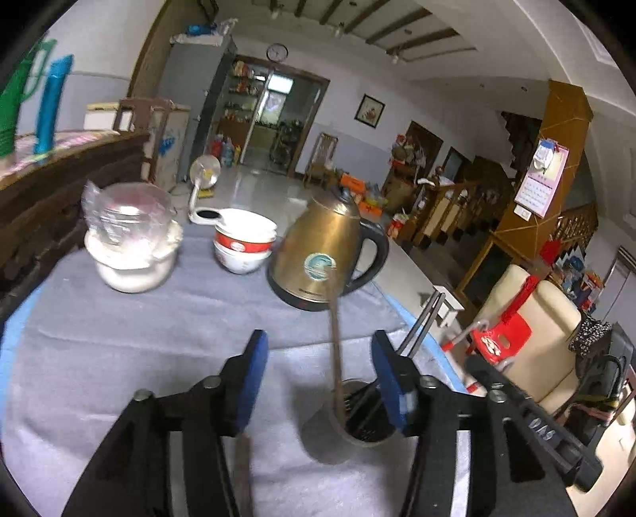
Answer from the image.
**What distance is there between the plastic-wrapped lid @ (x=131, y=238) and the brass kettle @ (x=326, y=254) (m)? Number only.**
0.321

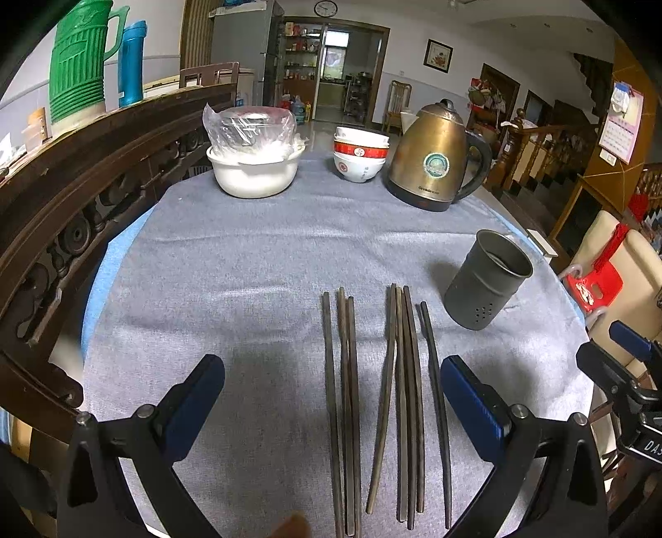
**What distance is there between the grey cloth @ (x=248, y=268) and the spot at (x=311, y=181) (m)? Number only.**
0.280

